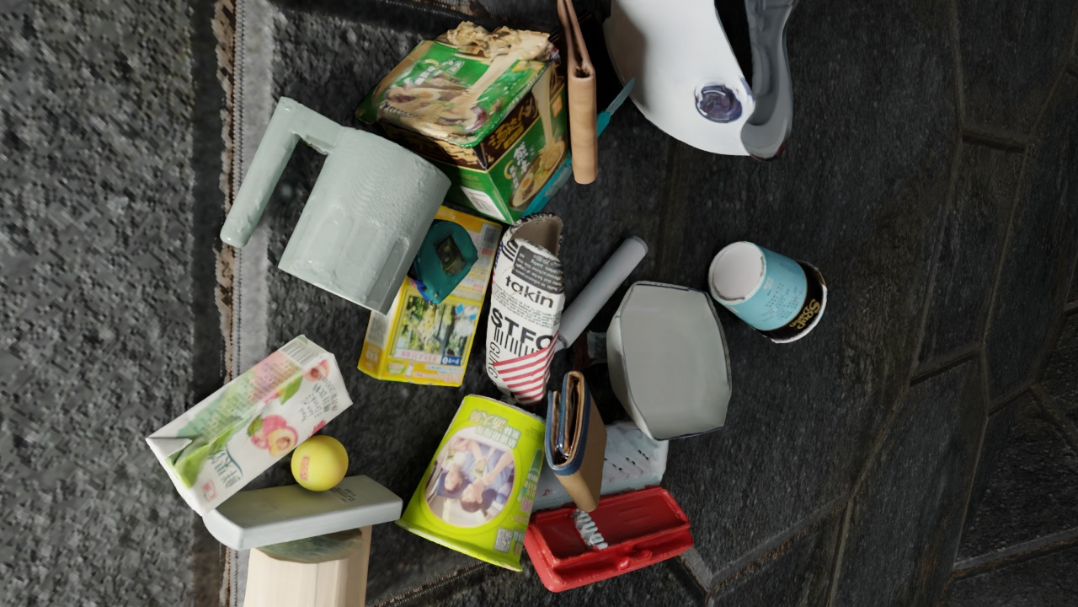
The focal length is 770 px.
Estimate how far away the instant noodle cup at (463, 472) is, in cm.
65.3
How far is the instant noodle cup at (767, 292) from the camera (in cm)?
93.3
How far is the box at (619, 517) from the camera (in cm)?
77.4
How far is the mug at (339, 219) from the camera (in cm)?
51.7
